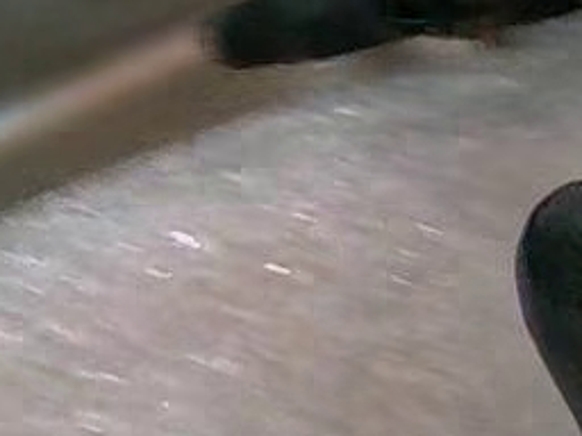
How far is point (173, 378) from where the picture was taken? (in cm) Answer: The camera is 15.0cm from point (173, 378).
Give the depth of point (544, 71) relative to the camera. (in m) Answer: Point (544, 71) sits about 0.200m away.
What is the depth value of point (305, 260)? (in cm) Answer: Roughly 16.7cm from the viewpoint.
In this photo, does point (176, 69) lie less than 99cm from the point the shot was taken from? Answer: Yes.
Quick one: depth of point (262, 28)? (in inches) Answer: About 9.6in.
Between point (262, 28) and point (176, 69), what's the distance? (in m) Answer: Straight line: 0.312m.
